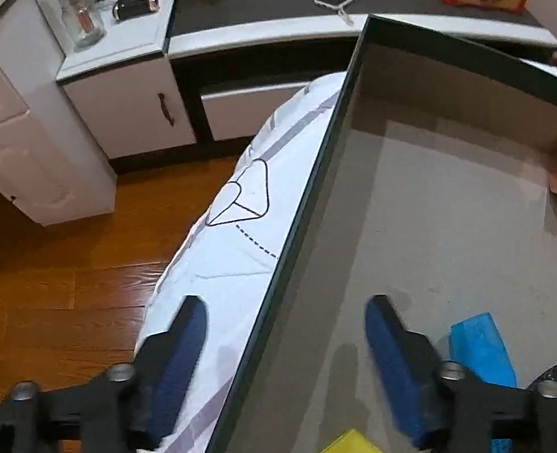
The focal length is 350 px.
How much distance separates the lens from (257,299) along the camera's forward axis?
0.497ft

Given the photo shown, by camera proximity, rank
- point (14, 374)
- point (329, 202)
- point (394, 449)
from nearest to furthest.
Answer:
1. point (394, 449)
2. point (329, 202)
3. point (14, 374)

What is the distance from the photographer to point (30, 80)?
595mm

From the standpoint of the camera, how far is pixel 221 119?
3.078ft

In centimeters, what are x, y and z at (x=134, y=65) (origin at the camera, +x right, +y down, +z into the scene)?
(-34.3, -37.6, 72.1)

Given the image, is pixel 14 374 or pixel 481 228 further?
pixel 14 374

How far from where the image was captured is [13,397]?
0.064 metres

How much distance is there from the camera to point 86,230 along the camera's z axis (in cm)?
100.8

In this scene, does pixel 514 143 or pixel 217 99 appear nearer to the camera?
pixel 514 143

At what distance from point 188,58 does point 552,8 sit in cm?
152.2

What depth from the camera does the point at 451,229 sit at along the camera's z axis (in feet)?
0.515

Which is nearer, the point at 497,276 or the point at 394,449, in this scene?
the point at 394,449

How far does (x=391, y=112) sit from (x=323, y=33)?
671 millimetres

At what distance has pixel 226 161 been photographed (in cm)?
107.8

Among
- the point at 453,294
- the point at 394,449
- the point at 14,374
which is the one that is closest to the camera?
the point at 394,449

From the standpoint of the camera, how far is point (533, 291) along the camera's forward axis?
0.139m

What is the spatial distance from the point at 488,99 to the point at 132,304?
0.945 meters

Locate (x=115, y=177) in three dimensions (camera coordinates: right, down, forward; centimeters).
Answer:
(-53.8, -15.7, 106.7)

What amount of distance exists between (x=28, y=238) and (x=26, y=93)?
63.4cm

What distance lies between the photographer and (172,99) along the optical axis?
0.847 m

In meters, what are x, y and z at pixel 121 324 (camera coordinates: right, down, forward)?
(-0.429, 0.270, 0.875)

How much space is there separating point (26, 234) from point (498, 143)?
132.9cm

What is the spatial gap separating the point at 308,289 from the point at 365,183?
61 millimetres
